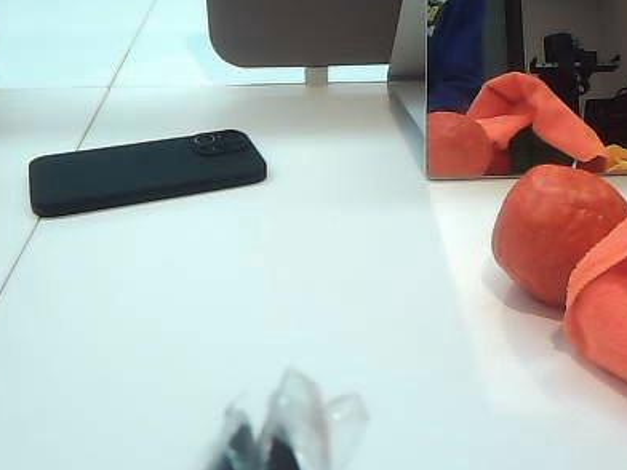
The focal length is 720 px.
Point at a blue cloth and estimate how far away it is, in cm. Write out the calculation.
Location: (455, 69)
Opposite edges: (427, 35), (482, 35)
Apparent span = 482 - 427 = 55 px
Real span ≈ 3.9 cm
Distance from the camera = focal length * real span / apparent span = 720 * 3.9 / 55 = 51.1 cm
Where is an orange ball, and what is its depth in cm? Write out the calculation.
Location: (559, 211)
Opposite edges: (513, 280), (592, 172)
Apparent span = sqrt((592 - 513)^2 + (280 - 172)^2) = 134 px
Real span ≈ 6.9 cm
Distance from the camera = focal length * real span / apparent span = 720 * 6.9 / 134 = 37.1 cm
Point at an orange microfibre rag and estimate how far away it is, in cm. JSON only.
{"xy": [515, 101], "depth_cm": 52.5}
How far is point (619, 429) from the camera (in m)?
0.316
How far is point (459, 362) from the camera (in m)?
0.355
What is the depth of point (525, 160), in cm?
53.4
